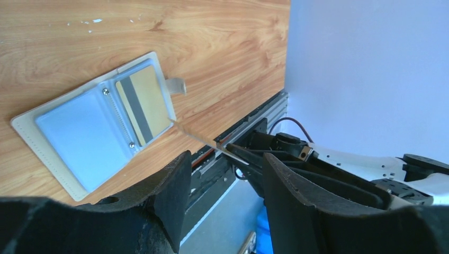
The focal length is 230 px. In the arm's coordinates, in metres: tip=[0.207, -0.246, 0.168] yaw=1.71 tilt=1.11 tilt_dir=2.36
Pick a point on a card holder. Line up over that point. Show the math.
Card holder: at (84, 132)
Spot straight below the gripper: (94, 119)
Error right in the picture ≈ -0.010 m
Error up in the picture ≈ -0.010 m
Picture right, in the arm's axes = (cos(yaw), sin(yaw)) = (cos(1.71), sin(1.71)) = (-0.139, 0.990)
Picture up, in the arm's axes = (-sin(yaw), cos(yaw)) = (-0.990, -0.139)
Move = error right * picture right + error up * picture up = -0.010 * (-0.139, 0.990) + (-0.010) * (-0.990, -0.139) = (0.011, -0.009) m
New position = tip + move = (0.207, -0.246) + (0.011, -0.009) = (0.218, -0.255) m
Distance to move = sqrt(0.011^2 + (-0.009)^2) = 0.014 m
Lined up before the move (within 0.02 m)? 0.014 < 0.02, so yes
